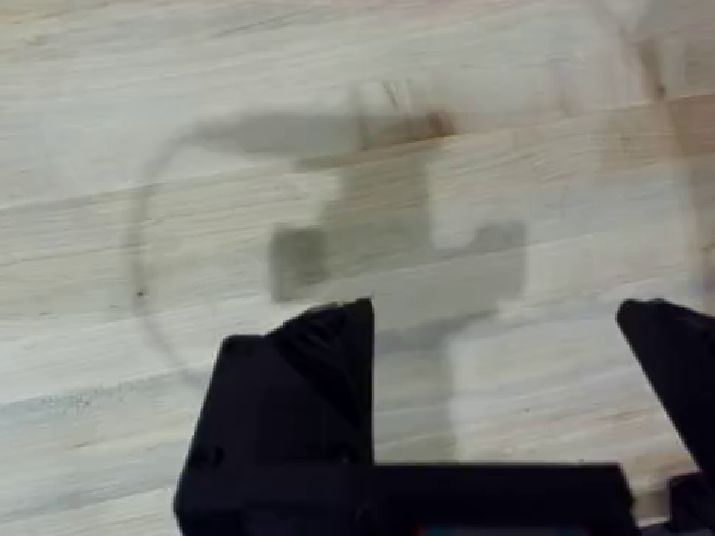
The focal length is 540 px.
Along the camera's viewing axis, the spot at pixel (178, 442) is 423 mm out.
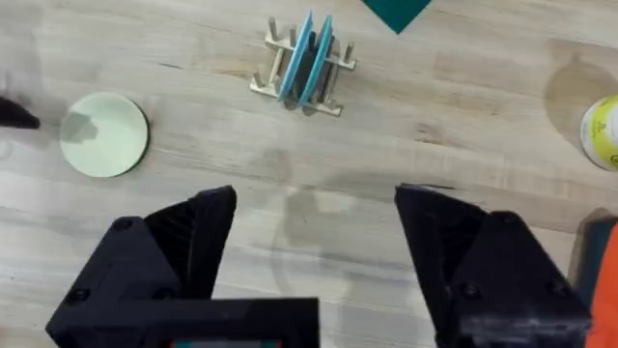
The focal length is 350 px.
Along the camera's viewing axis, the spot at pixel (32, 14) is 489 mm out.
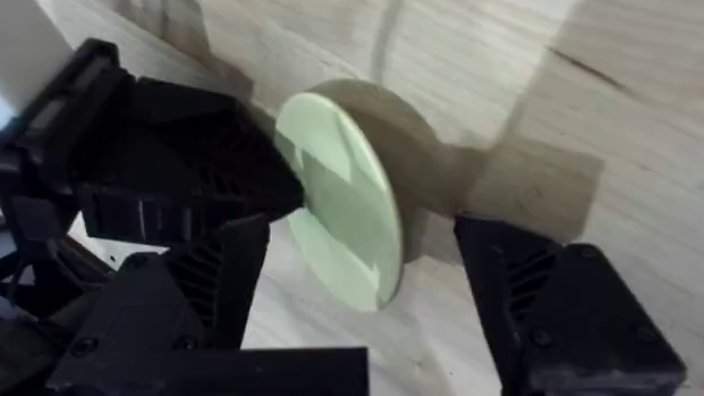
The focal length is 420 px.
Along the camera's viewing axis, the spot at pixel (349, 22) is 190 mm out.
